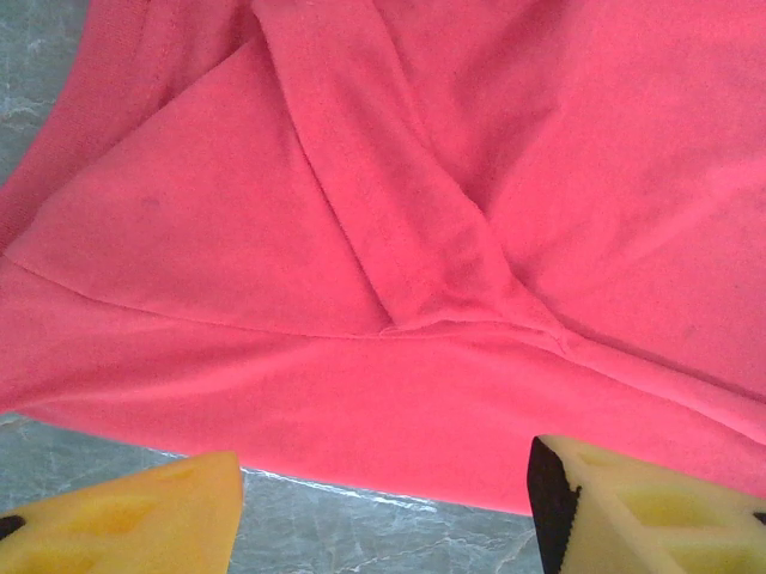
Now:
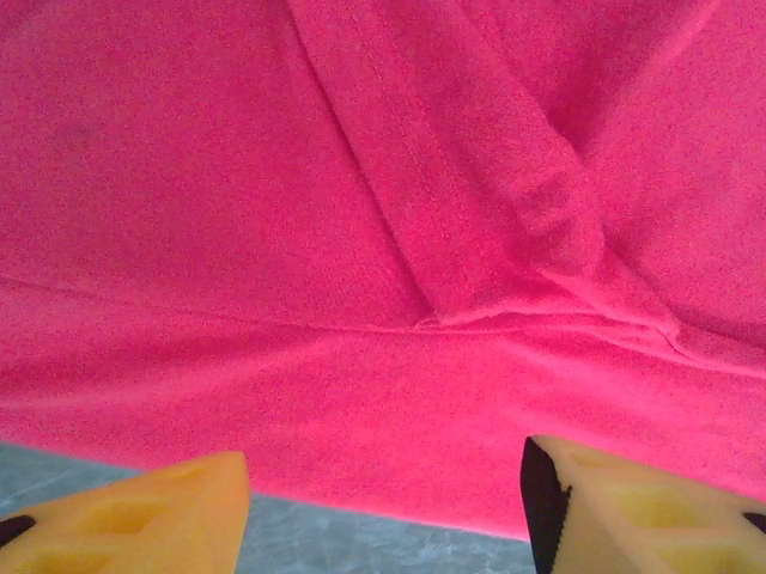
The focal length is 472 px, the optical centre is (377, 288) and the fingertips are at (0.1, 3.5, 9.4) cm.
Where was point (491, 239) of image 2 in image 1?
[430, 269]
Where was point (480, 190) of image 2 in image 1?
[420, 237]
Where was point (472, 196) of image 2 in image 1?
[415, 241]
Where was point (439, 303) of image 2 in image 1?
[396, 315]
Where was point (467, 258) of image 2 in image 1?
[414, 283]
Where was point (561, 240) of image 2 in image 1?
[477, 270]
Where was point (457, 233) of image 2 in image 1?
[407, 266]
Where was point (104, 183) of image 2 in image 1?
[165, 236]
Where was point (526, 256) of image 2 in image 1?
[454, 280]
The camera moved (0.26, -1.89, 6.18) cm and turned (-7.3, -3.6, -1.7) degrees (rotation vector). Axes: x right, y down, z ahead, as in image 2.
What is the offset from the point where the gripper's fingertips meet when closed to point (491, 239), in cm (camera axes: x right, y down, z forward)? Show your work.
Same point in image 1: (430, 269)
Lens distortion: small
With the camera's turn undone = (430, 269) rotated by (7.3, 3.6, 1.7) degrees = (463, 210)
Parallax in y = 210 - 239 = -29 px
Pixels from centre = 210 - 288 = -78 px
Depth = (focal length * move down - pixels from centre * move ahead) / parallax = (472 * (-1.89) - (-78) * 6.18) / (-29) = (-892.08 - (-482.04)) / (-29) = -410.04 / (-29) = 14.1 cm
Right of the camera = (x - centre x) * depth / focal length = (491 - 377) * 14.1 / 472 = 3.4 cm
Down from the camera = (y - centre y) * depth / focal length = (239 - 288) * 14.1 / 472 = -1.5 cm
From the fingertips = (right, down, depth) - fingertips = (3.4, -1.5, 14.1) - (0.1, 3.5, 9.4) = (3.3, -5.0, 4.7) cm
Between the fingers? no
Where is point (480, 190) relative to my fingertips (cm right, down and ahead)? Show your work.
Same point in image 1: (420, 237)
Lens distortion: small
With the camera's turn undone = (420, 237) rotated by (7.3, 3.6, 1.7) degrees = (454, 176)
Parallax in x = 454 - 480 = -26 px
Pixels from centre = 454 - 377 = 77 px
Depth = (focal length * move right - pixels from centre * move ahead) / parallax = (472 * 0.26 - 77 * 6.18) / (-26) = (122.72 - 475.86) / (-26) = -353.14 / (-26) = 13.6 cm
Right of the camera = (x - centre x) * depth / focal length = (480 - 377) * 13.6 / 472 = 3.0 cm
Down from the camera = (y - centre y) * depth / focal length = (190 - 288) * 13.6 / 472 = -2.8 cm
From the fingertips = (right, down, depth) - fingertips = (3.0, -2.8, 13.6) - (0.1, 3.5, 9.4) = (2.9, -6.3, 4.2) cm
Between the fingers? no
